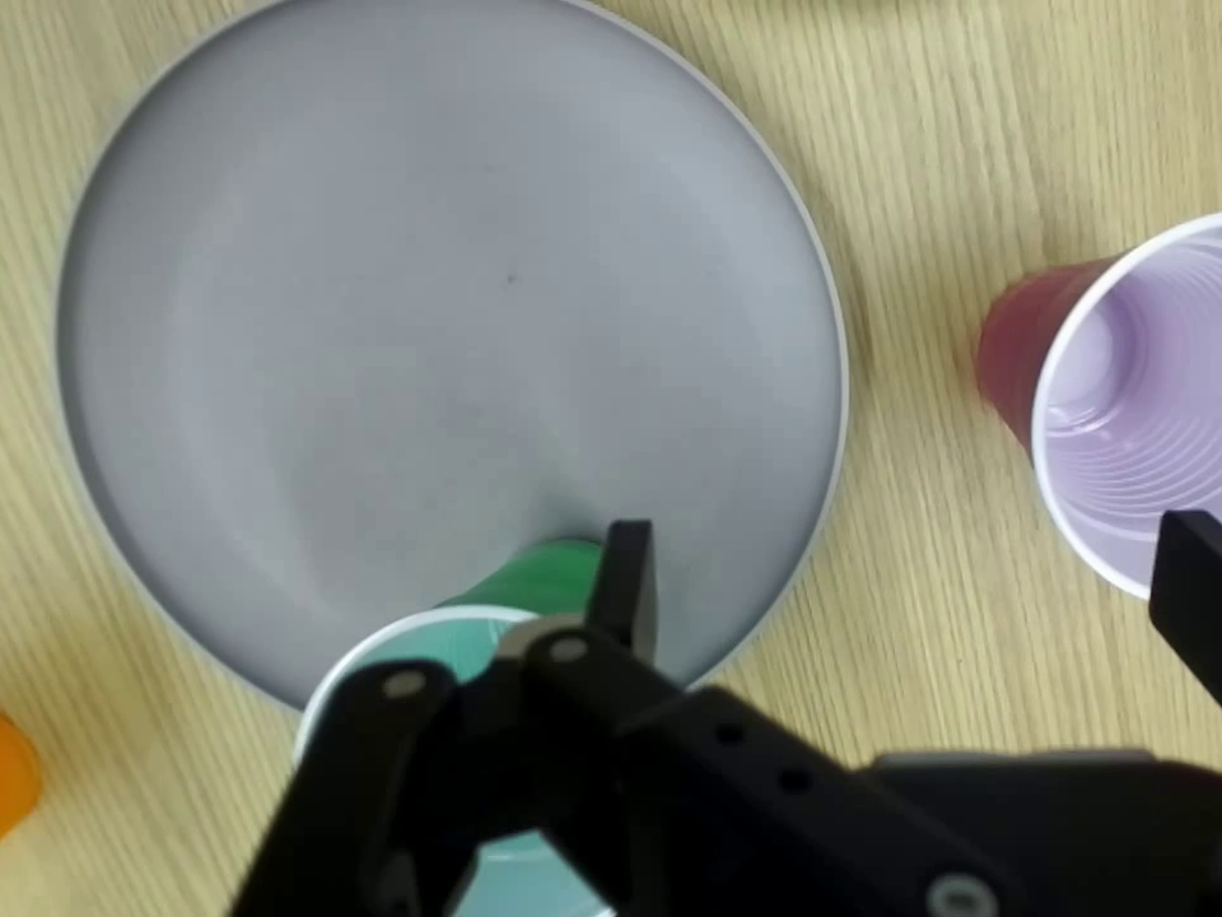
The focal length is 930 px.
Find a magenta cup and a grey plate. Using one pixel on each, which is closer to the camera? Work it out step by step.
Magenta cup: at (1211, 367), depth ≈ 27.6 cm
Grey plate: at (447, 329), depth ≈ 31.8 cm
Comparison: 27.6 < 31.8
Closer: magenta cup
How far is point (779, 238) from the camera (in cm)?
30.7
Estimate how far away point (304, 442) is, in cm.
32.8
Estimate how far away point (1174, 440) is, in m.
0.282
